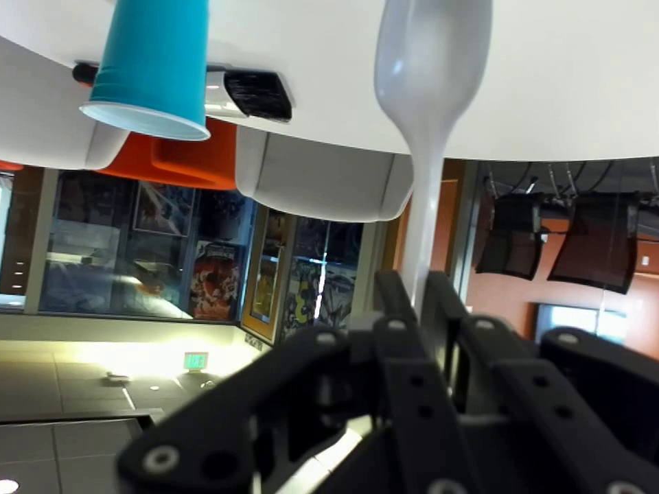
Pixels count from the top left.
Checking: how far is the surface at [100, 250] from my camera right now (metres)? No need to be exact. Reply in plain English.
The estimated depth of the surface at [100, 250] from the camera is 5.8 m.

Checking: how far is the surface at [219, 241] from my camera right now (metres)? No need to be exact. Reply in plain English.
The estimated depth of the surface at [219, 241] from the camera is 6.4 m.

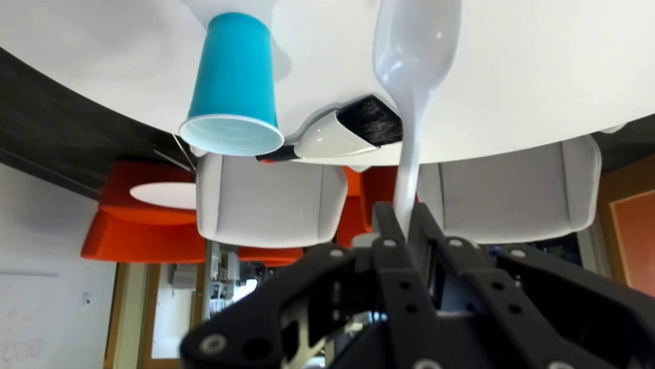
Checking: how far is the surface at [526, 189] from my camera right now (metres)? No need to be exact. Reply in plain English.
The estimated depth of the surface at [526, 189] from the camera is 1.3 m.

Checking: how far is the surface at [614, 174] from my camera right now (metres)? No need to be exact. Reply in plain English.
The estimated depth of the surface at [614, 174] from the camera is 3.4 m.

